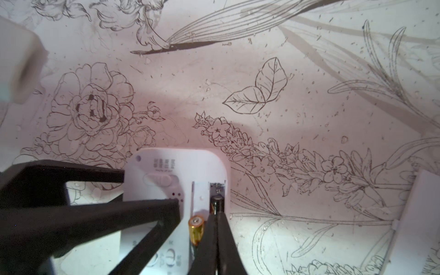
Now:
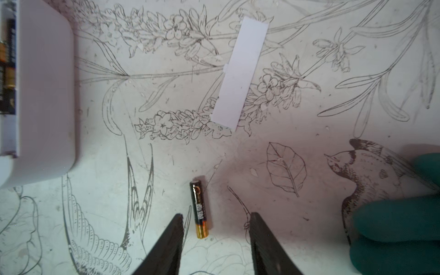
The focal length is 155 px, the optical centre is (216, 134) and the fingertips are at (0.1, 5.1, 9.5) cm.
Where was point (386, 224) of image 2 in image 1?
out of view
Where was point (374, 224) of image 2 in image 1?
out of view
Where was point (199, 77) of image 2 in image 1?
[362, 229]
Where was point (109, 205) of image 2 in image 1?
out of view
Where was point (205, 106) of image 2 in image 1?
[369, 265]
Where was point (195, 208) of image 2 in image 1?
out of view
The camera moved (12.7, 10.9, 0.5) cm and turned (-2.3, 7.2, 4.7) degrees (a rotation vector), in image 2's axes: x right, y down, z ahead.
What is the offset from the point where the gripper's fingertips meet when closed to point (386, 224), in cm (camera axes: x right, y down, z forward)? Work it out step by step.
In image 1: out of view, so can't triangulate
Depth: about 11.9 cm
Right of the camera: about 13.1 cm
Down from the camera: about 6.5 cm
From the fingertips = (right, down, depth) - fingertips = (13.1, 6.5, 11.9) - (0.1, 5.1, 9.5) = (13.0, 1.4, 2.4) cm
Is that point where the fingertips would close? no
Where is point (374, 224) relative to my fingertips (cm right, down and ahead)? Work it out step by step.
In image 1: out of view, so can't triangulate
Depth: about 12.0 cm
Right of the camera: about 12.3 cm
Down from the camera: about 6.5 cm
From the fingertips = (right, down, depth) - fingertips = (12.3, 6.5, 12.0) - (0.1, 5.1, 9.5) = (12.2, 1.4, 2.5) cm
Is that point where the fingertips would close? no
